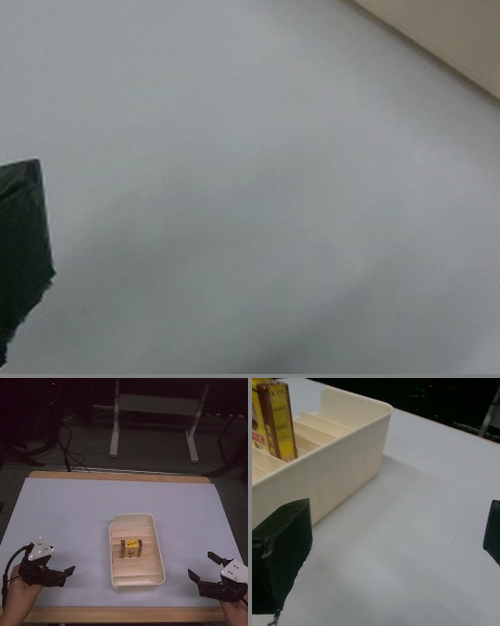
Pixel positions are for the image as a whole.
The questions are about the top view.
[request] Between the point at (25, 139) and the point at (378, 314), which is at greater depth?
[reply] point at (25, 139)
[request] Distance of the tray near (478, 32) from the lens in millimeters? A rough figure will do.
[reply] 193
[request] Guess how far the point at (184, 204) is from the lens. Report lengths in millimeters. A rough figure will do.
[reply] 185
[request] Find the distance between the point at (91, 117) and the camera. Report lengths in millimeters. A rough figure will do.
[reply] 202
